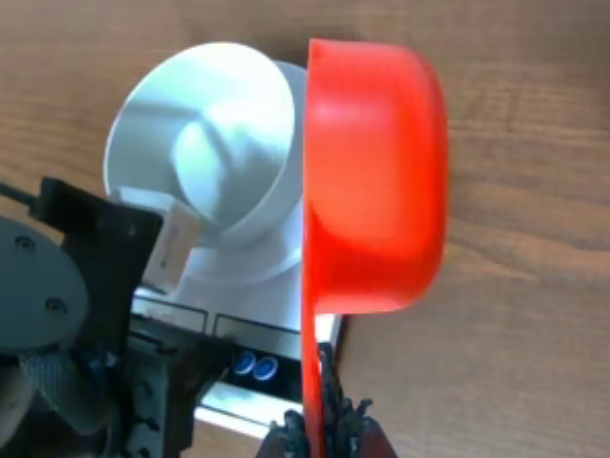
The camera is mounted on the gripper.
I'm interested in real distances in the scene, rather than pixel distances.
Q1. what is distance between the spot at pixel (19, 137) and the spot at pixel (275, 1)
A1. 23.8cm

Q2. what is distance between the spot at pixel (273, 446) and the spot at pixel (11, 250)
A2. 15.3cm

Q3. what is distance between the spot at pixel (182, 135) and the spot at pixel (73, 203)
A3. 12.8cm

Q4. How far away from the viewer does the spot at pixel (273, 446) sit?
A4. 9.0cm

Q5. Would you say the spot at pixel (275, 1) lies more than 30cm from where the camera is? True or false?
A5. True

Q6. Which of these is closer to the viewer: the spot at pixel (19, 137) or the spot at pixel (11, 250)?
A6. The spot at pixel (11, 250)

Q7. From the camera's point of view, which is nearer: the spot at pixel (182, 135) or the spot at pixel (73, 203)?
A7. The spot at pixel (73, 203)

